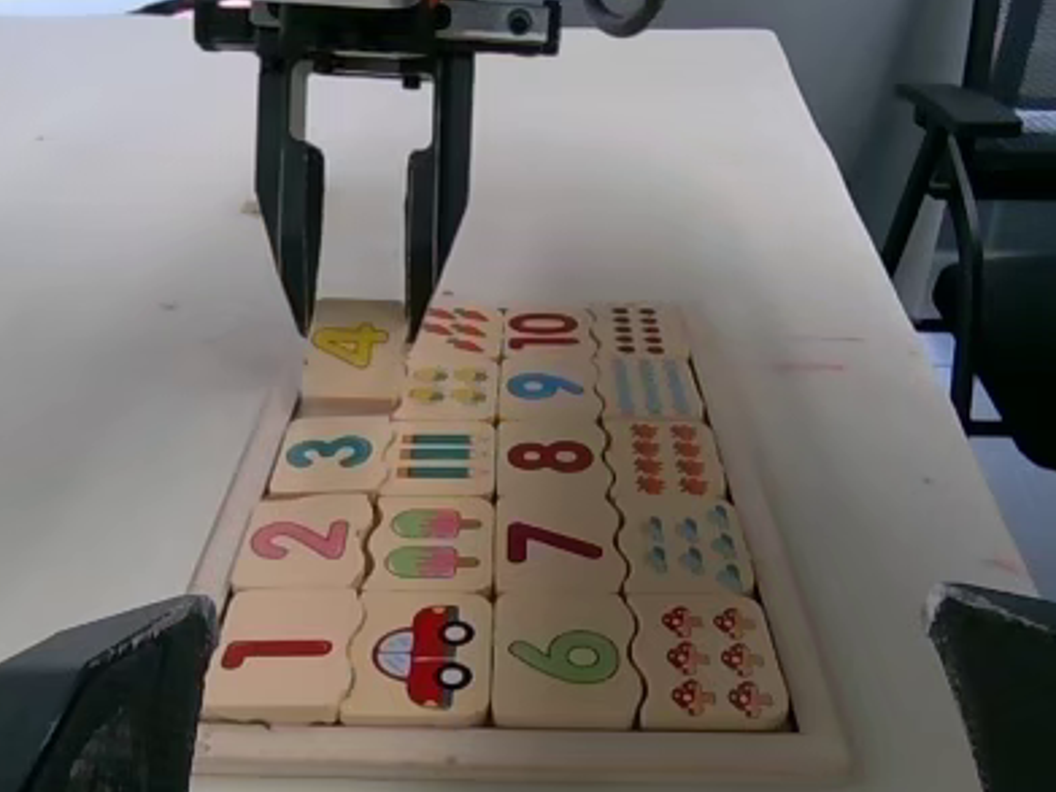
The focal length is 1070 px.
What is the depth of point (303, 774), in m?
0.190
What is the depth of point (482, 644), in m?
0.212
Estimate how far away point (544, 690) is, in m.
0.203
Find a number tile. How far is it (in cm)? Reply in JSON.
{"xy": [563, 666], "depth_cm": 20.7}
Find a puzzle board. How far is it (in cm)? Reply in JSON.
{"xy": [495, 558], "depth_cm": 23.7}
